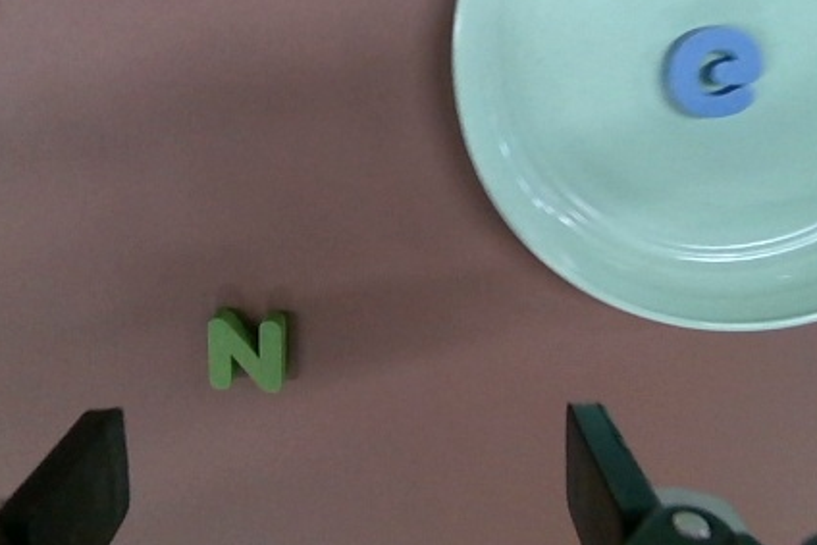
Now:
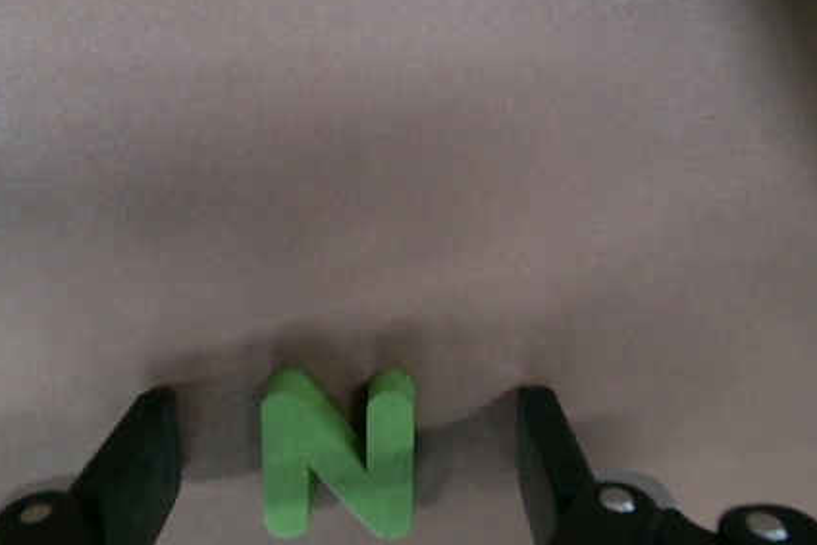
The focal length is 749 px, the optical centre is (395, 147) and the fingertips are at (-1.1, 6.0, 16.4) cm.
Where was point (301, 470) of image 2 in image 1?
[227, 357]
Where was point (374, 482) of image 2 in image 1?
[263, 365]
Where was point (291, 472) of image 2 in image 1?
[222, 357]
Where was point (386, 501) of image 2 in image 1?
[269, 374]
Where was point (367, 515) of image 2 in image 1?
[260, 380]
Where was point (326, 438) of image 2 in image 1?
[239, 342]
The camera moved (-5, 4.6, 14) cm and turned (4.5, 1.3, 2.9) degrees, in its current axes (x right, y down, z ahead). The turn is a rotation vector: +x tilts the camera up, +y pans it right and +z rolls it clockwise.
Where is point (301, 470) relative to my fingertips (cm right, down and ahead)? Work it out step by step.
Match in image 1: (227, 357)
Lens distortion: small
Without the rotation = (227, 357) rotated by (-4.5, -1.3, -2.9) degrees = (217, 432)
Disparity in x = 217 - 301 = -84 px
Pixels from centre = 217 - 395 = -178 px
Depth = (focal length × move right - pixels from centre × move ahead) / disparity = (749 × (-5) - (-178) × 14) / (-84) = (-3745 - (-2492)) / (-84) = -1253 / (-84) = 14.9 cm
Right of the camera = (x - centre x) × depth / focal length = (301 - 395) × 14.9 / 749 = -1.9 cm
Down from the camera = (y - centre y) × depth / focal length = (470 - 147) × 14.9 / 749 = 6.4 cm
Offset = (right, down, depth) - fingertips = (-1.9, 6.4, 14.9) - (-1.1, 6.0, 16.4) = (-0.8, 0.4, -1.5) cm
Between the fingers? yes
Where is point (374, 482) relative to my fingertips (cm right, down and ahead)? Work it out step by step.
Match in image 1: (263, 365)
Lens distortion: small
Without the rotation = (263, 365) rotated by (-4.5, -1.3, -2.9) degrees = (255, 439)
Disparity in x = 255 - 374 = -119 px
Pixels from centre = 255 - 395 = -140 px
Depth = (focal length × move right - pixels from centre × move ahead) / disparity = (749 × (-5) - (-140) × 14) / (-119) = (-3745 - (-1960)) / (-119) = -1785 / (-119) = 15.0 cm
Right of the camera = (x - centre x) × depth / focal length = (374 - 395) × 15.0 / 749 = -0.4 cm
Down from the camera = (y - centre y) × depth / focal length = (482 - 147) × 15.0 / 749 = 6.7 cm
Offset = (right, down, depth) - fingertips = (-0.4, 6.7, 15.0) - (-1.1, 6.0, 16.4) = (0.7, 0.7, -1.4) cm
Between the fingers? yes
